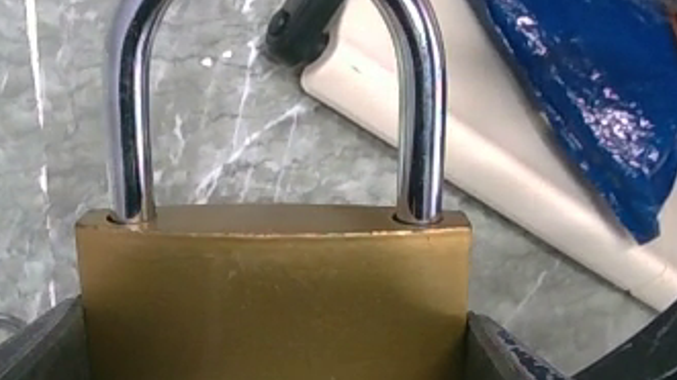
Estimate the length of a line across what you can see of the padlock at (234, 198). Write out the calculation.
True size: about 5.4 cm
Edges: (113, 198), (440, 198)
Size in the image = 440 - 113 = 327 px
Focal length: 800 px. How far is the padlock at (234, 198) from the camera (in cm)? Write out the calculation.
Depth = focal length * true size / size in the image = 800 * 5.4 / 327 = 13.2 cm
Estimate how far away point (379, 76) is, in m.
0.331
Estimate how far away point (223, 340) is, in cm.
13.4
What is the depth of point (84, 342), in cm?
13.2
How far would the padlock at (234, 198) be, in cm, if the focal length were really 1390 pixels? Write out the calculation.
Depth = focal length * true size / size in the image = 1390 * 5.4 / 327 = 23.0 cm
